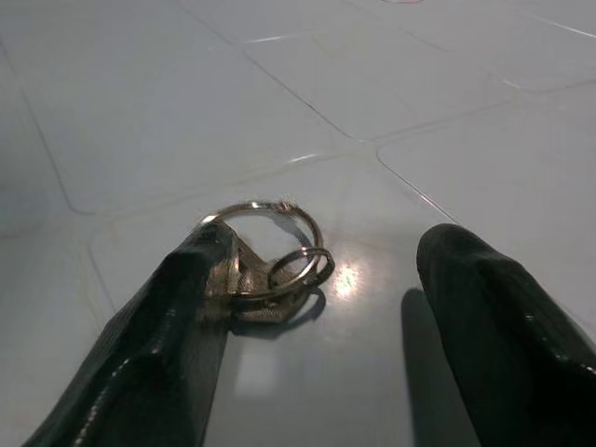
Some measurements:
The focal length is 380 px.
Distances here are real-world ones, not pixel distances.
- est. distance the spot at <234, 247> to the spot at <259, 166>: 53 millimetres
- camera proximity the spot at <156, 311> vs the spot at <234, 247>: The spot at <156, 311>
- farther item, the spot at <333, 404> vs the spot at <222, 192>: The spot at <222, 192>
- the spot at <259, 166> range from camera: 145 millimetres
- camera range to the spot at <332, 366>: 93 millimetres
